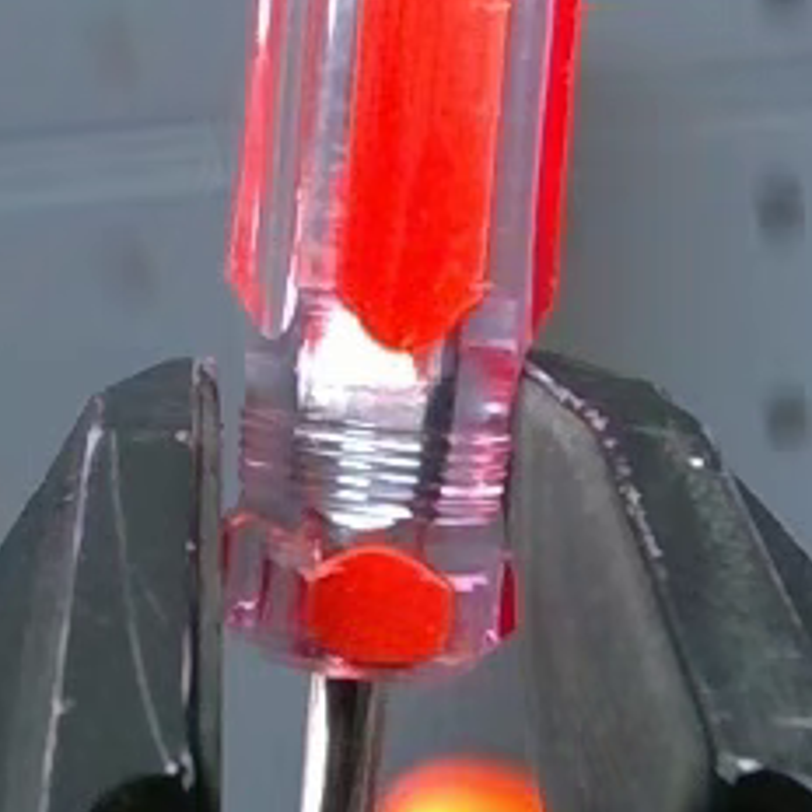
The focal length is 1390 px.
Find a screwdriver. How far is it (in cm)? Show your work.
Pixel: (397, 215)
Edge pixels: (232, 211), (556, 241)
Size in the image = √((556 - 232)² + (241 - 211)²) = 325 px
True size ≈ 2.4 cm
Distance = focal length × true size / size in the image = 1390 × 2.4 / 325 = 10.3 cm
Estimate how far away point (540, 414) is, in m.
0.096
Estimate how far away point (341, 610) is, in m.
0.097
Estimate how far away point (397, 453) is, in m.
0.097
